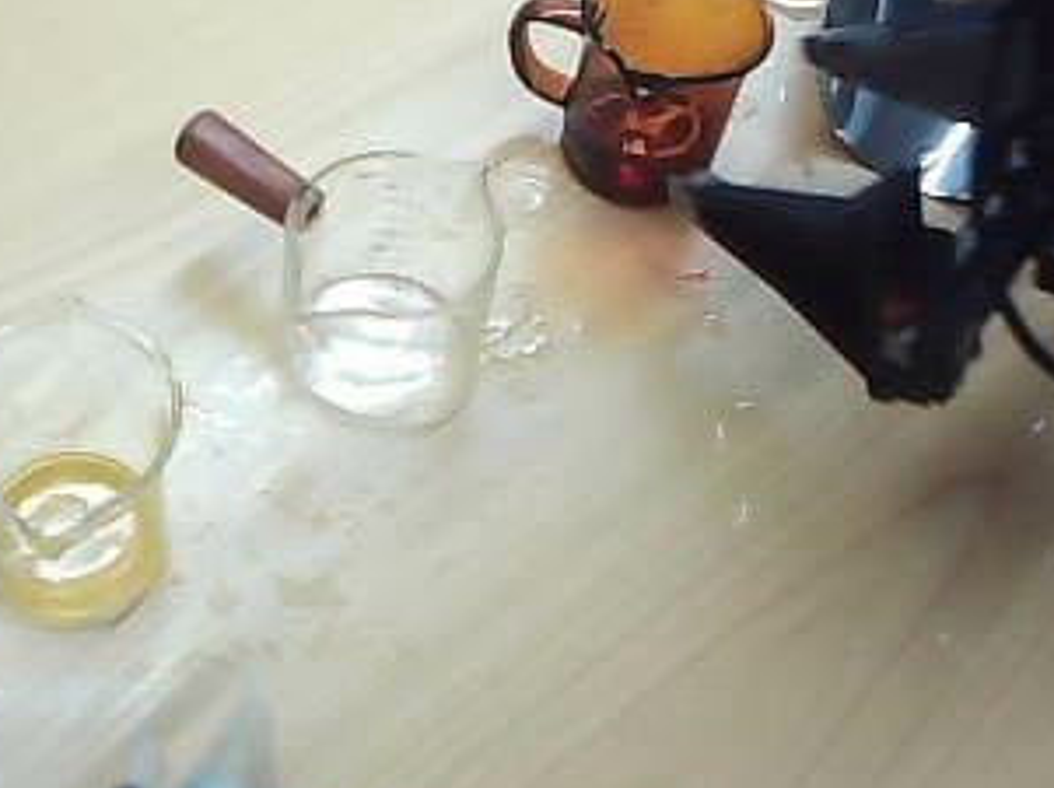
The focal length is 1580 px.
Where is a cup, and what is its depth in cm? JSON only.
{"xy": [670, 29], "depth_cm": 49.6}
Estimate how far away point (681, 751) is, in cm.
39.8
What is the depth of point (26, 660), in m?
0.405
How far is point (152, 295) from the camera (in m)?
0.484
